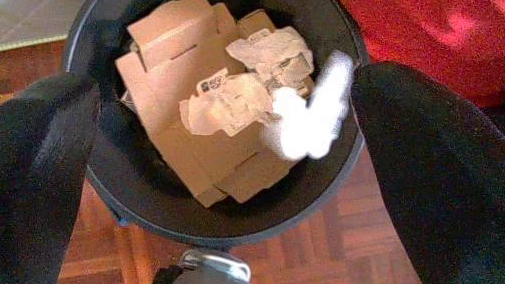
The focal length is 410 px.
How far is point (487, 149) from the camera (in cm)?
6.3
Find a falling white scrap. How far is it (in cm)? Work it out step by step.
Pixel: (314, 118)
Endpoints: (273, 95), (347, 115)
Size in pixels = √((347 − 273)² + (115 − 95)²) = 77 px
Physical size ≈ 7.8 cm
Distance from the camera = focal length × physical size ÷ size in pixels = 410 × 7.8 ÷ 77 = 41.5 cm
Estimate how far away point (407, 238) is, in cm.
8.0
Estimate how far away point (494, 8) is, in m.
0.24
